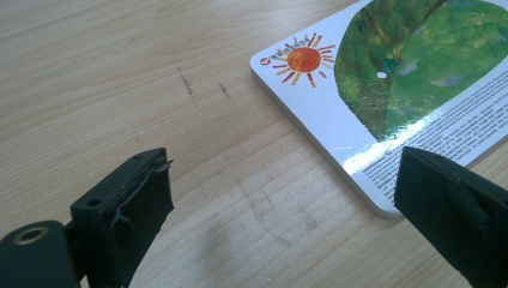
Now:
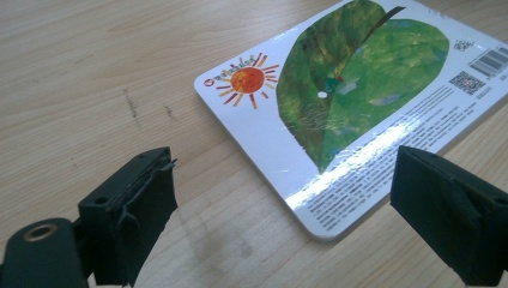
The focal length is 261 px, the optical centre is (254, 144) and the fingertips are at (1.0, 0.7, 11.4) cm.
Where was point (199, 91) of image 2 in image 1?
[255, 70]
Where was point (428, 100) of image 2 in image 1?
[495, 82]
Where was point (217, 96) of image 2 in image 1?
[274, 75]
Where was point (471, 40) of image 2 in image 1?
out of view
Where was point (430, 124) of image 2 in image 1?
[499, 106]
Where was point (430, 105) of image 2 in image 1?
[498, 86]
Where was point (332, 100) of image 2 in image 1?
[392, 81]
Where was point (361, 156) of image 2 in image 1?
[426, 136]
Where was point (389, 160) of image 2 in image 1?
[456, 140]
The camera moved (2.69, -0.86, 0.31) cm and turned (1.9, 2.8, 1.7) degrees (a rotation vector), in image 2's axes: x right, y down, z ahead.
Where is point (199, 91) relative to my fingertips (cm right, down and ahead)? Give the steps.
Same point in image 1: (255, 70)
Lens distortion: small
Corrected for the turn = (255, 70) rotated by (-1.9, -2.8, -1.7) degrees = (240, 79)
Parallax in x = 240 - 199 = 41 px
Pixels from centre = 240 - 254 = -14 px
Depth = (focal length × move right - pixels from centre × move ahead) / parallax = (261 × 2.69 - (-14) × 0.31) / 41 = (702.09 - (-4.34)) / 41 = 706.43 / 41 = 17.2 cm
Right of the camera = (x - centre x) × depth / focal length = (199 - 254) × 17.2 / 261 = -3.6 cm
Down from the camera = (y - centre y) × depth / focal length = (91 - 144) × 17.2 / 261 = -3.5 cm
Offset = (right, down, depth) - fingertips = (-3.6, -3.5, 17.2) - (1.0, 0.7, 11.4) = (-4.6, -4.2, 5.8) cm
Between the fingers? no
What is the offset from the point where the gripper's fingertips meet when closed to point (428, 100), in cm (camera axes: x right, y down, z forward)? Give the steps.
Same point in image 1: (495, 82)
Lens distortion: small
Corrected for the turn = (495, 82) rotated by (-1.9, -2.8, -1.7) degrees = (469, 87)
Parallax in x = 469 - 428 = 41 px
Pixels from centre = 469 - 254 = 215 px
Depth = (focal length × move right - pixels from centre × move ahead) / parallax = (261 × 2.69 - 215 × 0.31) / 41 = (702.09 - 66.65) / 41 = 635.44 / 41 = 15.5 cm
Right of the camera = (x - centre x) × depth / focal length = (428 - 254) × 15.5 / 261 = 10.3 cm
Down from the camera = (y - centre y) × depth / focal length = (100 - 144) × 15.5 / 261 = -2.6 cm
Offset = (right, down, depth) - fingertips = (10.3, -2.6, 15.5) - (1.0, 0.7, 11.4) = (9.3, -3.3, 4.1) cm
Between the fingers? no
